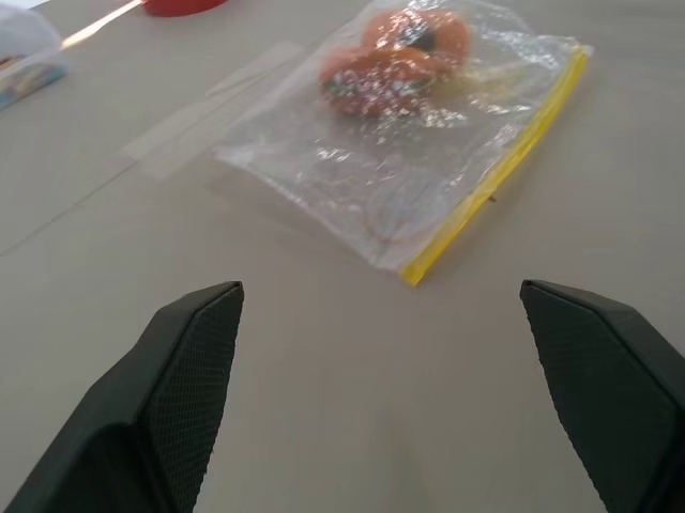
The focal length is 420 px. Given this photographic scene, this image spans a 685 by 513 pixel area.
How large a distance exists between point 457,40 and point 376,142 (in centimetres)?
9.7

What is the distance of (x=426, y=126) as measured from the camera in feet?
0.795

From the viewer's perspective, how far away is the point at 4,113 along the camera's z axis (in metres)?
0.336

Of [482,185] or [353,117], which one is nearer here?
[482,185]

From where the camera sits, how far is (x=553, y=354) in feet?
0.287

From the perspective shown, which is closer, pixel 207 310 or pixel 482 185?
pixel 207 310

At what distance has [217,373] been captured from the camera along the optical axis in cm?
8.2

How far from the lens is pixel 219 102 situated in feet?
0.987

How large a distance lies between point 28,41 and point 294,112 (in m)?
0.300

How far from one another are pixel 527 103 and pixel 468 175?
0.072 metres

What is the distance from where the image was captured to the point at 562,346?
0.084 metres

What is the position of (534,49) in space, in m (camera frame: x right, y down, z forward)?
(0.129, -0.142, 0.281)

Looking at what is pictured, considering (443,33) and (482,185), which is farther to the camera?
(443,33)

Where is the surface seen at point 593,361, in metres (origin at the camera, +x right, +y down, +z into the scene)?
(0.044, 0.018, 0.073)

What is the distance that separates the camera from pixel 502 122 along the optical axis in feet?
0.778

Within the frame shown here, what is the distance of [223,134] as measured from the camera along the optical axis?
272 mm

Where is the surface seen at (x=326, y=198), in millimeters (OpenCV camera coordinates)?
(-8, -32, 219)

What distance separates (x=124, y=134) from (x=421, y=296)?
0.242 meters

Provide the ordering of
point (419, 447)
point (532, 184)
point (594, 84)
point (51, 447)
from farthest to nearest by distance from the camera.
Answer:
point (594, 84), point (532, 184), point (419, 447), point (51, 447)

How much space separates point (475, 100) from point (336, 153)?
0.300 feet

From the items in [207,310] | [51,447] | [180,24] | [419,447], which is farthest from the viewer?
[180,24]

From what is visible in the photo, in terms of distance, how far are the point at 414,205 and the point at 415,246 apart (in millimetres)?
26

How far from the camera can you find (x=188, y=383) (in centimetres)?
6.8
